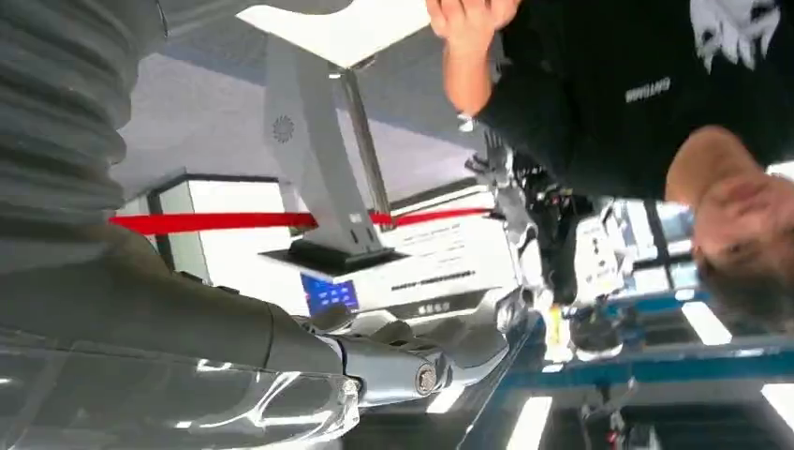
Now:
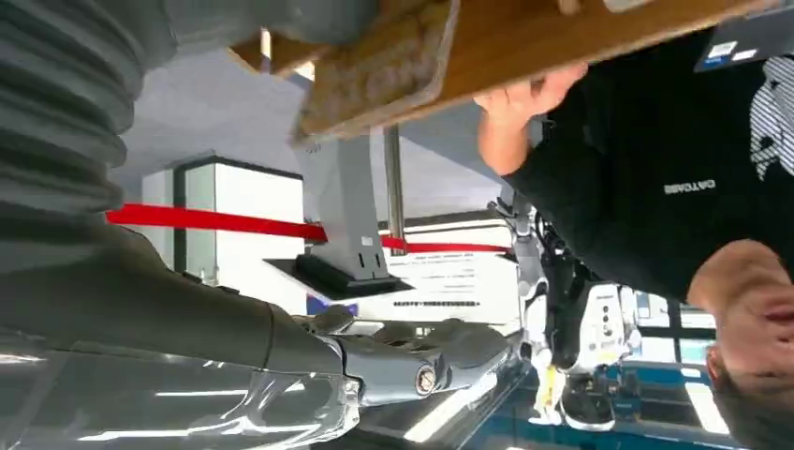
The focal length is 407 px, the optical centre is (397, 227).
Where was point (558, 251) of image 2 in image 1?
[540, 196]
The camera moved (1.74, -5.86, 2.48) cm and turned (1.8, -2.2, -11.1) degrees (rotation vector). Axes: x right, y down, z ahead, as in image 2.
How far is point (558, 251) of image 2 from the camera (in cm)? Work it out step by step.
Same point in image 1: (540, 196)
Lens distortion: small
With the camera's turn undone = (540, 196) rotated by (-1.8, 2.2, 11.1) degrees = (560, 238)
Shift in y = 238 − 251 = -13 px
Pixels from centre = 238 − 227 = 11 px
Depth = (focal length × move down − pixels from centre × move ahead) / shift = (407 × (-5.86) − 11 × 2.48) / (-13) = (-2385.02 − 27.28) / (-13) = -2412.3 / (-13) = 185.6 cm
